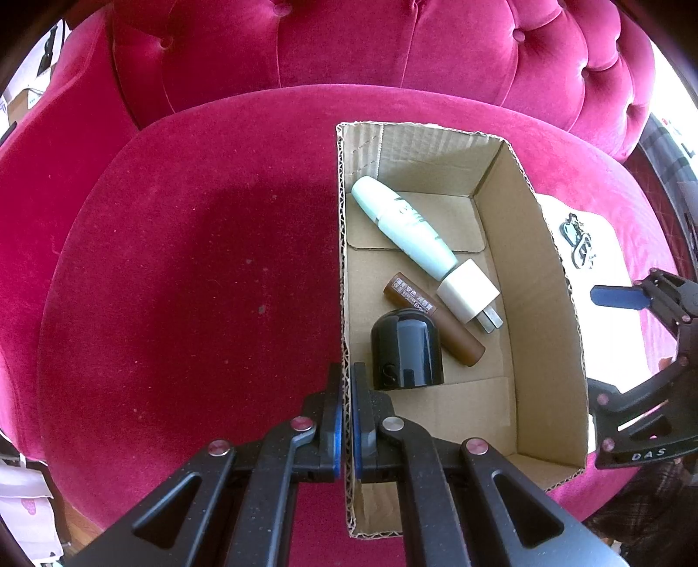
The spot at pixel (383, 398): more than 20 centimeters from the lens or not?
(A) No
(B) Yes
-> (A) No
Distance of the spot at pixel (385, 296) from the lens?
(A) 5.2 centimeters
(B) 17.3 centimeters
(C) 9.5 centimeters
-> (B) 17.3 centimeters
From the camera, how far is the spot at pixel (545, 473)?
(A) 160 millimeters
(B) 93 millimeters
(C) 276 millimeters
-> (B) 93 millimeters
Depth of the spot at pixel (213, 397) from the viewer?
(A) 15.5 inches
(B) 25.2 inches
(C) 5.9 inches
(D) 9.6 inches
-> (C) 5.9 inches
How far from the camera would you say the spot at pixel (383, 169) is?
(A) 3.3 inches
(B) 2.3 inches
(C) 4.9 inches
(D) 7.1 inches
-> (D) 7.1 inches
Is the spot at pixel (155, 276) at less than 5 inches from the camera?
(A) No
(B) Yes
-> (A) No
